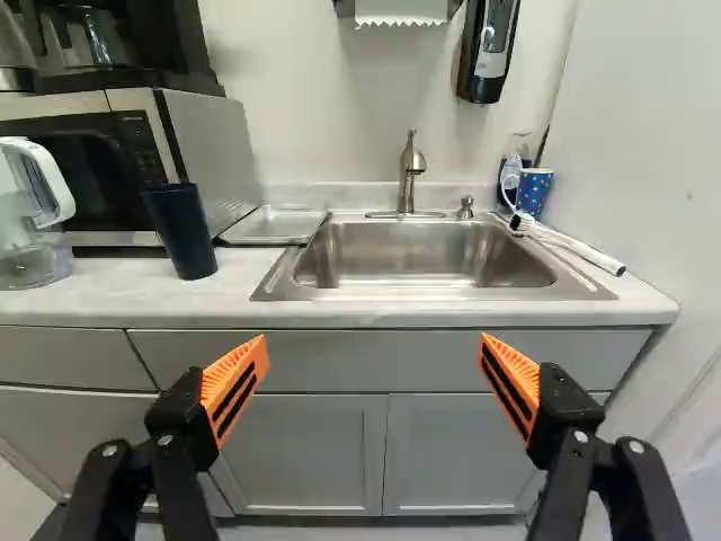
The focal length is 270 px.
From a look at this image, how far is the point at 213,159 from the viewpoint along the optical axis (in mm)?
578

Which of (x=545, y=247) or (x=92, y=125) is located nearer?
(x=92, y=125)

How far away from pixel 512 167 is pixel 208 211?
806 mm

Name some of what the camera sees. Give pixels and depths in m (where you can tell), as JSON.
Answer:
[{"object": "clear pitcher", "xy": [35, 215]}, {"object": "white hose", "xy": [563, 241], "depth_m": 0.597}, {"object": "steel sink", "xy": [410, 254], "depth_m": 0.807}, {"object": "dark blue cup", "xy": [180, 232], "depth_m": 0.445}, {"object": "shallow metal tray", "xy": [273, 223], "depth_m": 0.758}, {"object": "blue patterned cup", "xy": [533, 192], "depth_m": 0.711}]

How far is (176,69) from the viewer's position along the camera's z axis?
51.2 centimetres

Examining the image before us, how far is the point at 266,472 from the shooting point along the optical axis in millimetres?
589

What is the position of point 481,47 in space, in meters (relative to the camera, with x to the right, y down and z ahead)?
(0.268, -0.564, 0.626)

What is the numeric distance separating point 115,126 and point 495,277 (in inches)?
34.08

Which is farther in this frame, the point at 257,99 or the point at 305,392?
the point at 257,99

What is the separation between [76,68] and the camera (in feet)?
1.471

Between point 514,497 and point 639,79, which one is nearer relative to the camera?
point 639,79

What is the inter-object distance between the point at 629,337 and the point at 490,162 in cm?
61.3

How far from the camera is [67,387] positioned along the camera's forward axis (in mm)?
488

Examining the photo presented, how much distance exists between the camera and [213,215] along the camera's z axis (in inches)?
23.40

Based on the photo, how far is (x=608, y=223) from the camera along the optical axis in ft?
1.778

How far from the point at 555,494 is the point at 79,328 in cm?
64.6

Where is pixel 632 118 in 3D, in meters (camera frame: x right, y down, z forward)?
(0.497, -0.311, 0.486)

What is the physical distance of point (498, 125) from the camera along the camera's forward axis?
2.550 ft
